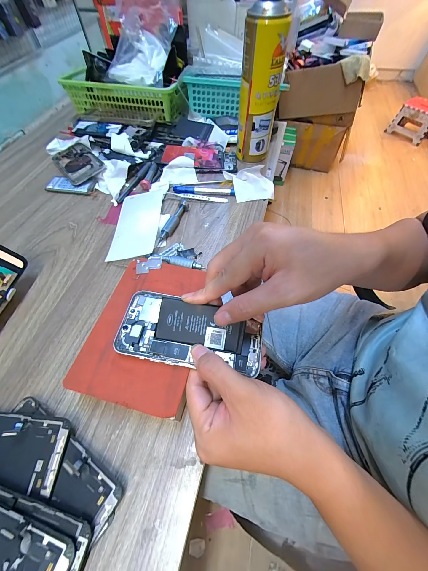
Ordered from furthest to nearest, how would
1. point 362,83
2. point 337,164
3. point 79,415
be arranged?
point 337,164
point 362,83
point 79,415

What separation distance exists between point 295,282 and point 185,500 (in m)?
0.214

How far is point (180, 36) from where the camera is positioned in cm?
55.7

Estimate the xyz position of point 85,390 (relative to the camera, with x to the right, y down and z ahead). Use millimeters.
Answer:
(-120, 98, 212)

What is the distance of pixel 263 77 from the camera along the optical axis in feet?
1.123

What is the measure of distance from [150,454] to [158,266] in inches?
7.81

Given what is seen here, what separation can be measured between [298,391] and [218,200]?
36.6cm

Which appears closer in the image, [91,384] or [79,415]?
[91,384]

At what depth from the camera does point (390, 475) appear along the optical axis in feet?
0.722

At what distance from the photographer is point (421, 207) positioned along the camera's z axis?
1439 millimetres

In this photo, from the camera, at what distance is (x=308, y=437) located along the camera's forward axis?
0.564ft

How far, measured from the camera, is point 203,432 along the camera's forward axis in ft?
0.604

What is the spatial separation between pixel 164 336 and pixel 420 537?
0.856ft

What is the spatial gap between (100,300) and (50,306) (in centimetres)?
6.7

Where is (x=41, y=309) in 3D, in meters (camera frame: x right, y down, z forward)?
(-0.230, 0.032, 0.301)

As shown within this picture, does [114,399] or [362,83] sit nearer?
[114,399]

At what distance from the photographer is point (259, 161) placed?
1.504ft

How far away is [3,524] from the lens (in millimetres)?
179

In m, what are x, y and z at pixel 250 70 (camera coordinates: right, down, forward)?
(0.056, -0.327, 0.344)

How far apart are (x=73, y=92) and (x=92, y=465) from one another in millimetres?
737

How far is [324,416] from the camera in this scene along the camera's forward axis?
0.339 meters

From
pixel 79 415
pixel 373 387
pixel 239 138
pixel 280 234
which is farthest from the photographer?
pixel 239 138
